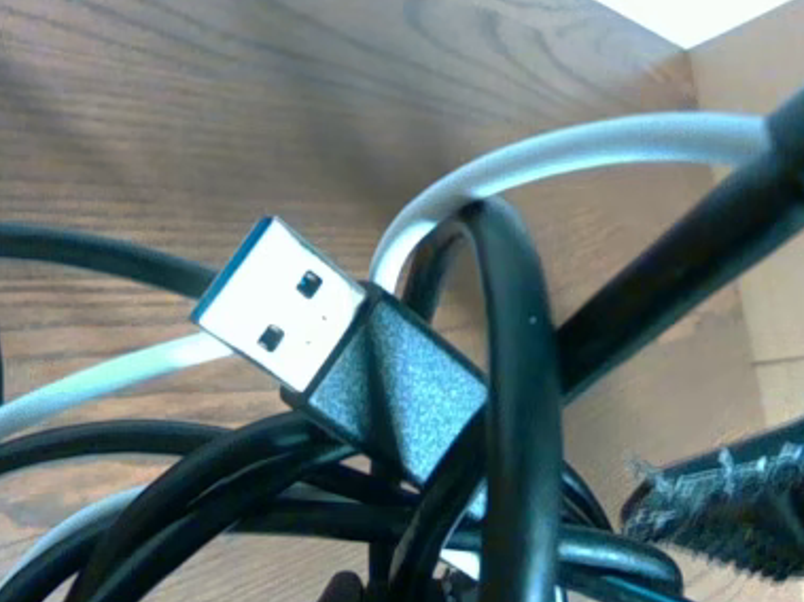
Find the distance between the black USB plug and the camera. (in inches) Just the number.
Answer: 3.4
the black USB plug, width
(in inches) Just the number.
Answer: 0.7
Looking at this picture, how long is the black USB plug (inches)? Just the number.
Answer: 1.4
